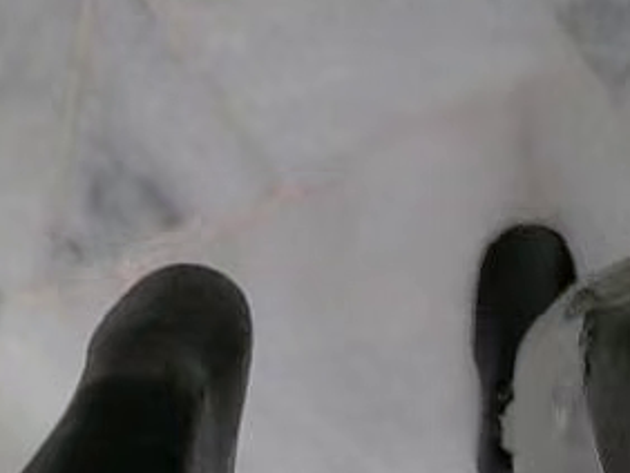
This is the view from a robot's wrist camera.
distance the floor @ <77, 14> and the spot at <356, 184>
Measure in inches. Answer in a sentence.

A straight line from the floor @ <77, 14> to the spot at <356, 184> would be 9.3 inches long.

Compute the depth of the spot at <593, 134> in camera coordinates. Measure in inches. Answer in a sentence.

From the viewpoint of this photo, the spot at <593, 134> is 24.5 inches away.

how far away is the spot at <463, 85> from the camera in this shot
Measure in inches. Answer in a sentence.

From where the picture was taken, the spot at <463, 85> is about 24.9 inches away.

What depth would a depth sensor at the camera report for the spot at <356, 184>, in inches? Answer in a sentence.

The spot at <356, 184> is at a depth of 25.2 inches.

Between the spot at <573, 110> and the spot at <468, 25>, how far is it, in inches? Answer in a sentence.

A straight line from the spot at <468, 25> to the spot at <573, 110> would be 3.7 inches long.

